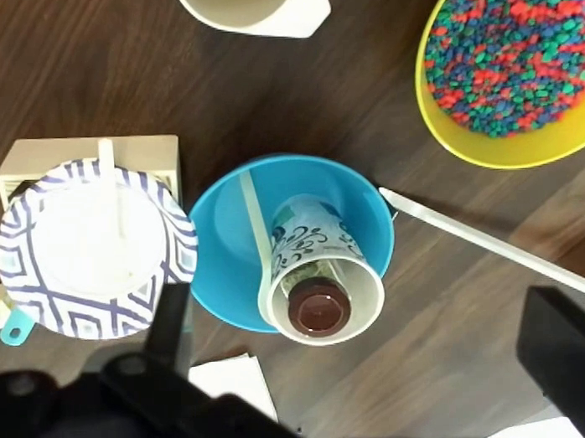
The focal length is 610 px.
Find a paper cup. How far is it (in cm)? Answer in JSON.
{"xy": [311, 235], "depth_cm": 47.2}
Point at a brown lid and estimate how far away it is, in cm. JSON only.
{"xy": [318, 306], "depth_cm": 42.4}
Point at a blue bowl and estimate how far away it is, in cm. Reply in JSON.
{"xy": [288, 175], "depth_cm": 53.0}
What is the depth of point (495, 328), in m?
0.66
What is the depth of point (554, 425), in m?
0.77
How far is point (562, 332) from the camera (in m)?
0.14
